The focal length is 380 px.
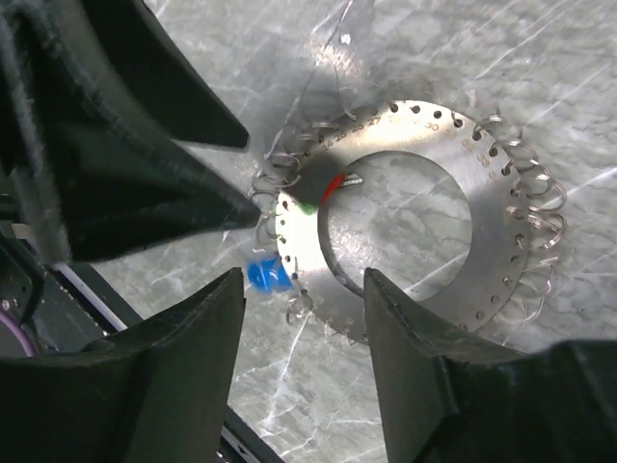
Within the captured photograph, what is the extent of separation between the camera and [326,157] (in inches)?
9.00

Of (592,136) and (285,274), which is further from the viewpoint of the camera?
(285,274)

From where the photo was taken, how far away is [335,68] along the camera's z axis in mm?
223

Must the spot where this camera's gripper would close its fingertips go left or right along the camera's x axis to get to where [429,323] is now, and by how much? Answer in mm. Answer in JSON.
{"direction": "right", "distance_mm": 32}

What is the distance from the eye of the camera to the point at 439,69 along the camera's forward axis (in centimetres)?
20.0

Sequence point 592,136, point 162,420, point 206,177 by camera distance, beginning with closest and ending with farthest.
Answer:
point 162,420 < point 206,177 < point 592,136

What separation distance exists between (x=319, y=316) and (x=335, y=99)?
134mm

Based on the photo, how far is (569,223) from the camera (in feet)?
0.598

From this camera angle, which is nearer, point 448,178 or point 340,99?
point 448,178

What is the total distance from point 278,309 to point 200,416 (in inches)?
6.25

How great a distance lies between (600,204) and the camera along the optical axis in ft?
0.580

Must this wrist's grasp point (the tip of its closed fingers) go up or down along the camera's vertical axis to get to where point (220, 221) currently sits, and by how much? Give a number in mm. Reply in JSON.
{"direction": "up", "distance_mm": 22}

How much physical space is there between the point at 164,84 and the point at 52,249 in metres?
0.088

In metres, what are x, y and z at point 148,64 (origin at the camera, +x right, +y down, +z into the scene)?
(-0.074, -0.073, 0.166)

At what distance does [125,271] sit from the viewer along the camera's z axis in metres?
0.310

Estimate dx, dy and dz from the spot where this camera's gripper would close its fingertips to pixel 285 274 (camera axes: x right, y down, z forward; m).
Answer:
(-0.014, 0.010, 0.095)

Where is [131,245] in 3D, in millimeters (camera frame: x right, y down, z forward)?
(-74, 6, 152)

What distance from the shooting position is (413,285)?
216 mm

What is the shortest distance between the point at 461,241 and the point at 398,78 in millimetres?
96

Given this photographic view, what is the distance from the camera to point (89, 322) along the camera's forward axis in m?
0.332

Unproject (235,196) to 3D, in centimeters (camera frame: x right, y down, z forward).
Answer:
(-3.4, -1.4, 16.2)

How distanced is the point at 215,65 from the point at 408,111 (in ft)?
0.451

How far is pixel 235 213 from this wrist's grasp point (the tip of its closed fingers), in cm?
4.3

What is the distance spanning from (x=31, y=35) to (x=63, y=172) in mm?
43

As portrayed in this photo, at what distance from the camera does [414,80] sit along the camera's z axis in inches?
8.10

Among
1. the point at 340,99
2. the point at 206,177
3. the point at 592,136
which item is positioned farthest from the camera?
the point at 340,99

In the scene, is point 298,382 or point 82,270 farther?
point 82,270
